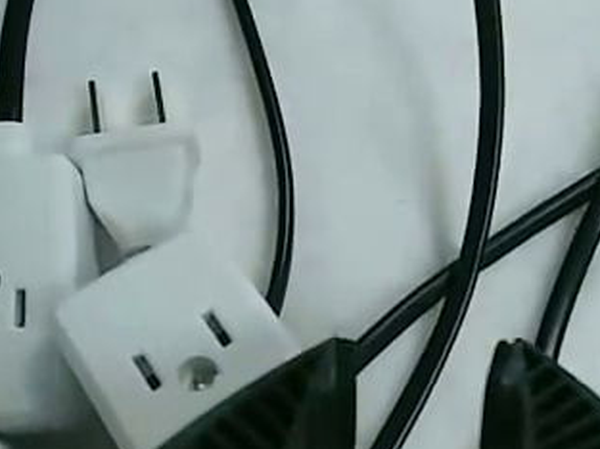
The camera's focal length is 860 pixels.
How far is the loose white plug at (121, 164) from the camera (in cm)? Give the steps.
Actual size ≈ 2.2 cm
Opposite edges: (83, 180), (192, 136)
Size in pixels = sqrt((192 - 83)^2 + (180 - 136)^2) = 118 px
Distance from the camera = focal length * actual size / size in pixels = 860 * 2.2 / 118 = 16.0 cm
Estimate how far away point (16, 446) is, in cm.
15.7
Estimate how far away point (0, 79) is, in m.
0.176
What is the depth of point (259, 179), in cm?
18.2
